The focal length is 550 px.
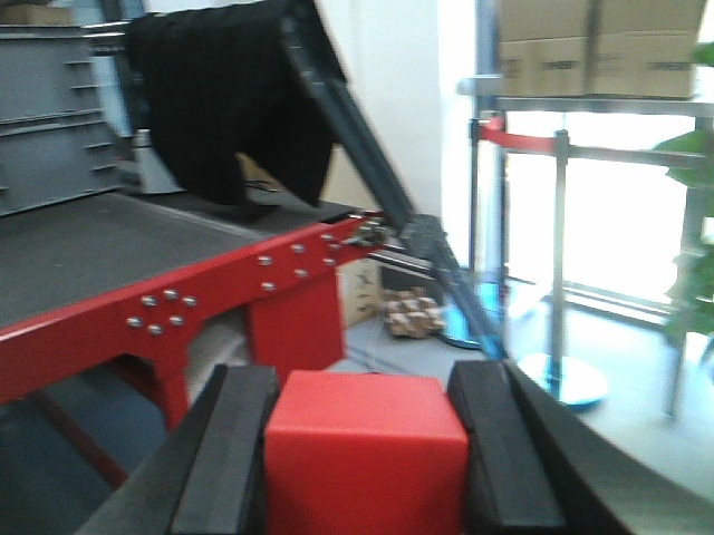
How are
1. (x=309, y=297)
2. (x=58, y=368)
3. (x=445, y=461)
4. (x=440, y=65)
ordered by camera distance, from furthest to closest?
(x=440, y=65), (x=309, y=297), (x=58, y=368), (x=445, y=461)

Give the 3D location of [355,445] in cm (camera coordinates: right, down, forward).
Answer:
(0.0, 3.2, 8.8)

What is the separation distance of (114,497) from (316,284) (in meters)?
0.973

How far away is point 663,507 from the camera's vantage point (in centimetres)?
6.5

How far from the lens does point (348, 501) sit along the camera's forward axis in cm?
8.9

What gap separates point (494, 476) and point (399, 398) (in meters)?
0.024

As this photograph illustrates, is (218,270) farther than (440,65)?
No

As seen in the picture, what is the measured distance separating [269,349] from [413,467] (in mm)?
937

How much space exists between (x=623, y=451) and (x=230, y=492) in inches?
2.29

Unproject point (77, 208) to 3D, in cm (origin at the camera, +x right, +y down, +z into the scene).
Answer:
(-61.2, -8.5, 121.9)

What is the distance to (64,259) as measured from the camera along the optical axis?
952 mm

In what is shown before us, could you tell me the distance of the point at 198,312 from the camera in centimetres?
88.4

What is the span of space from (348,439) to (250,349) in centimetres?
93.0

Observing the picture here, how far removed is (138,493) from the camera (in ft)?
0.247

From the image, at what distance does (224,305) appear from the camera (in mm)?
908

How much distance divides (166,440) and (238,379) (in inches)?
0.66

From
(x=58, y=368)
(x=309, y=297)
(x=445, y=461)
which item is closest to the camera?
(x=445, y=461)

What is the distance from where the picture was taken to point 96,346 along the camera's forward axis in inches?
31.59

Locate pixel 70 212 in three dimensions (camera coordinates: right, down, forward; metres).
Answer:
(-0.613, -0.076, 1.192)

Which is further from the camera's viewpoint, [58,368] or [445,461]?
[58,368]

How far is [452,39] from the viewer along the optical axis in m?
2.476

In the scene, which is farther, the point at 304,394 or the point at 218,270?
the point at 218,270

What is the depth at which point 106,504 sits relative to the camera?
73mm
